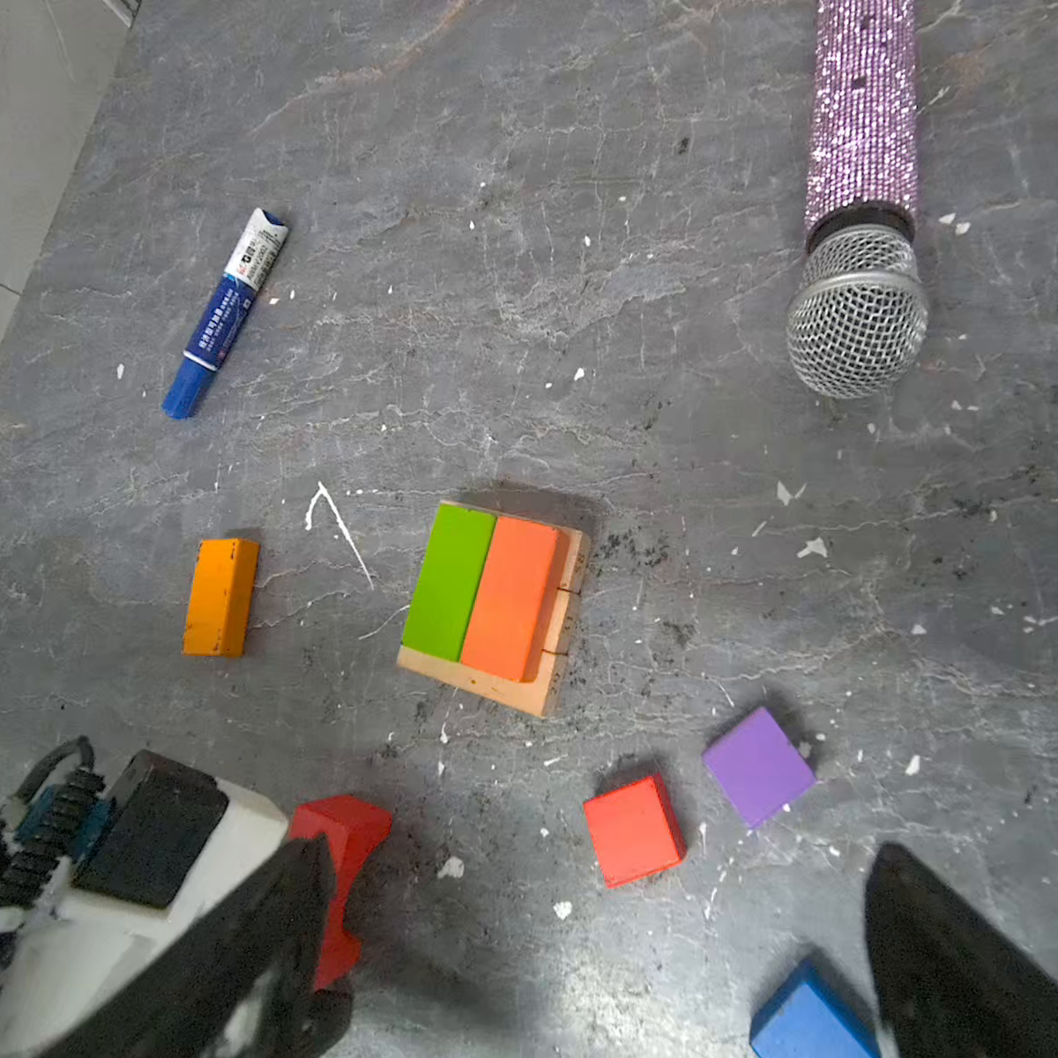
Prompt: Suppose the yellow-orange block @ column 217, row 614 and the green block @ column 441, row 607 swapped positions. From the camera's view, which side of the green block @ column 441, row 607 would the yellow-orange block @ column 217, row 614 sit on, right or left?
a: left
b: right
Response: b

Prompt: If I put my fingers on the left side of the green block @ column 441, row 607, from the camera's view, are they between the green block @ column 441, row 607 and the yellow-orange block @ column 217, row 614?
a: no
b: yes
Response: b

